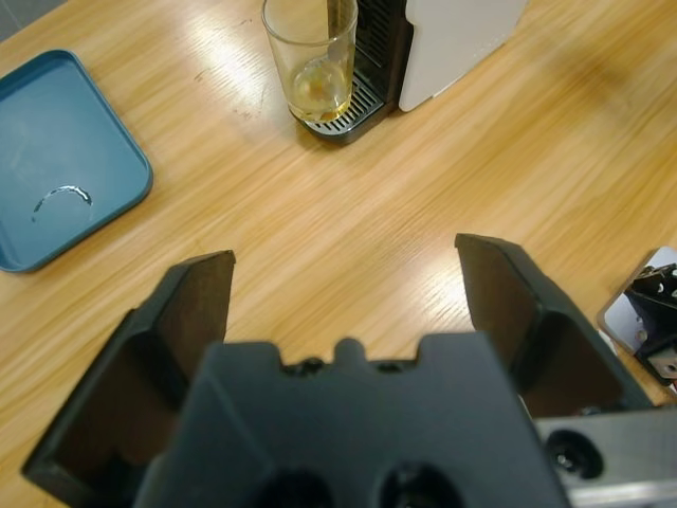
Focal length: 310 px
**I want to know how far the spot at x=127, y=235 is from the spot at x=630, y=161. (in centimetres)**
52 centimetres

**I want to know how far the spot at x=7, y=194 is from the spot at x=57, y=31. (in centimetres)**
23 centimetres

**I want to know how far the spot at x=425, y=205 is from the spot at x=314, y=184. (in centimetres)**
11 centimetres

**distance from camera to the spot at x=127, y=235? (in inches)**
12 inches

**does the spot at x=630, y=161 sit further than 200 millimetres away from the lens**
Yep

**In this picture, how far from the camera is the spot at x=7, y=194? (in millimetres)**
308 millimetres

